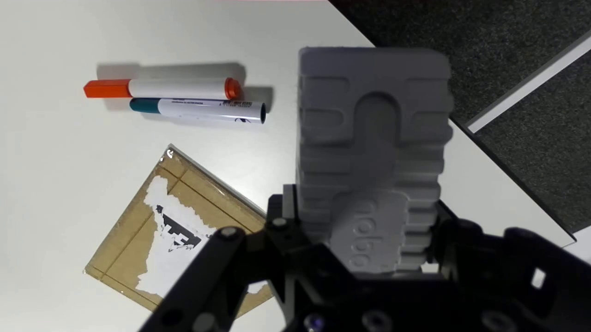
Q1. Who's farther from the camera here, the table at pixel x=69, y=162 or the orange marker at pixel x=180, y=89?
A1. table

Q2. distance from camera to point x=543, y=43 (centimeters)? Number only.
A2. 79.7

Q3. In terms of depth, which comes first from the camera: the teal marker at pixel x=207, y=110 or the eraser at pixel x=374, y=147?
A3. eraser

